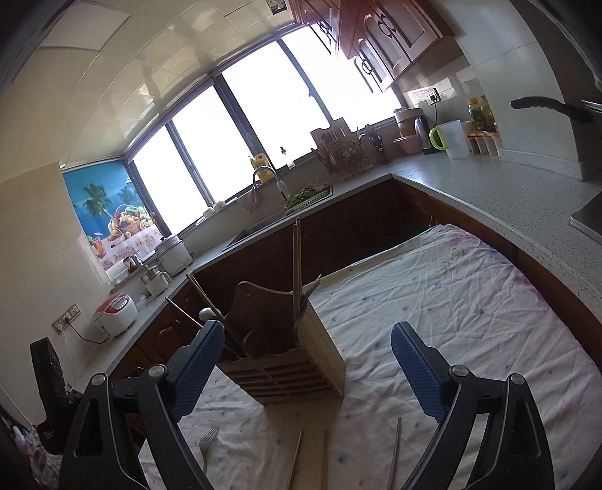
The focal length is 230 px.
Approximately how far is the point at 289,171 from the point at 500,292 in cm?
164.0

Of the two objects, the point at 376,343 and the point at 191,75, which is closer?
the point at 376,343

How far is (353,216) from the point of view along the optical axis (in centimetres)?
123.2

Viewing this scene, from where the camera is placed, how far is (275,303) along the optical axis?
28.9 cm

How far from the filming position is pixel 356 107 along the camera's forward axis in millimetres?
1569

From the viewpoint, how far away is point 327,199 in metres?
1.234

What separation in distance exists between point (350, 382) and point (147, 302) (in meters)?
1.623

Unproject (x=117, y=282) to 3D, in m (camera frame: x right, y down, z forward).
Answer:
(-1.456, 0.183, 1.350)

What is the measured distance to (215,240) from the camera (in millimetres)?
2004

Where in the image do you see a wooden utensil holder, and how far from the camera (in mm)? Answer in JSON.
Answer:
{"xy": [289, 362], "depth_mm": 247}

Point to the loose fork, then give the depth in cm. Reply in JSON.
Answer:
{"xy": [207, 444], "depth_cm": 25.8}

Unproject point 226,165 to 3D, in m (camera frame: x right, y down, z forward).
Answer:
(-0.725, -0.848, 1.908)

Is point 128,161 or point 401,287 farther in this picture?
point 128,161

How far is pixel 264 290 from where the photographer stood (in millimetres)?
287

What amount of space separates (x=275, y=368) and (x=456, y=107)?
145.2cm

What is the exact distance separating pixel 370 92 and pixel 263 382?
1.852 metres

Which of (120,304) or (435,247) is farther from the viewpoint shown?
(120,304)

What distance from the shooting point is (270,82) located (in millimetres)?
1550

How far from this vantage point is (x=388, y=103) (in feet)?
4.940
